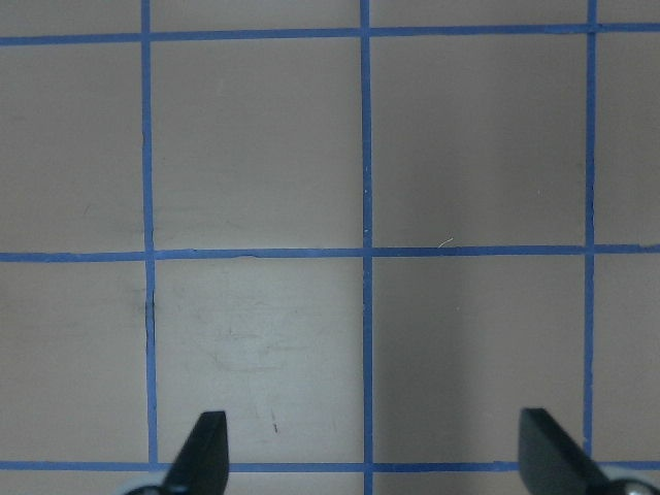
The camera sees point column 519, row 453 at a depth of fifteen centimetres.
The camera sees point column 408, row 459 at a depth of fifty-three centimetres.
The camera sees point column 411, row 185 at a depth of fifty-two centimetres.
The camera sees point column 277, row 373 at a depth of fifty-three centimetres.
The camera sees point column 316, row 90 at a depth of fifty-two centimetres.
